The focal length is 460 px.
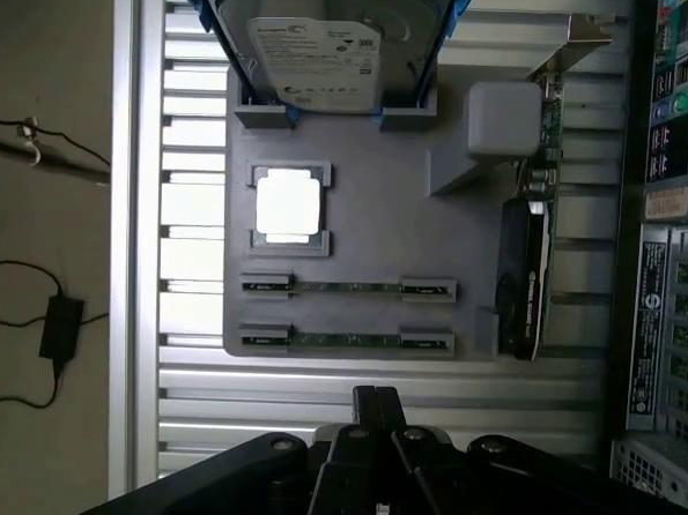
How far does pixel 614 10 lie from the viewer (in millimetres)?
326

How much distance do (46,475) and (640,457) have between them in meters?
1.423

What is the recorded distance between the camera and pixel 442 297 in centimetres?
29.9

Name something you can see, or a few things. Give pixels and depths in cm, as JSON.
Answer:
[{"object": "grey holder", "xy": [364, 219], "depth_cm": 32.0}, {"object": "slatted table", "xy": [191, 266], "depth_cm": 33.0}]

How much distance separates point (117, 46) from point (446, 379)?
339 millimetres

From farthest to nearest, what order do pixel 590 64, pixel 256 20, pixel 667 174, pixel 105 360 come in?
pixel 105 360, pixel 590 64, pixel 667 174, pixel 256 20

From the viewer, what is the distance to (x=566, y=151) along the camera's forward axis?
1.076 ft

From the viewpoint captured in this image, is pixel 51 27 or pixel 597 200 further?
pixel 51 27

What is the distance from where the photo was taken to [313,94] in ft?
0.918

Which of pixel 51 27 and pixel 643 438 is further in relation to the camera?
pixel 51 27

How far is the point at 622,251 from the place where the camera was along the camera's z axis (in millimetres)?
309

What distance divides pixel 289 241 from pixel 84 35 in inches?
48.41

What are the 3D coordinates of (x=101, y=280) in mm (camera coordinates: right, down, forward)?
(-633, 59, 1173)

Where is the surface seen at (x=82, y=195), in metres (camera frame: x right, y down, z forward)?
(-0.679, -0.161, 1.173)

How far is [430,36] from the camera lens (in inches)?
8.31

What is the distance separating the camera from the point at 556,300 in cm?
32.9

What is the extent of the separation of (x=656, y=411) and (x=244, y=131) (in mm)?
344

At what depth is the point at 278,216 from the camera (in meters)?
0.307
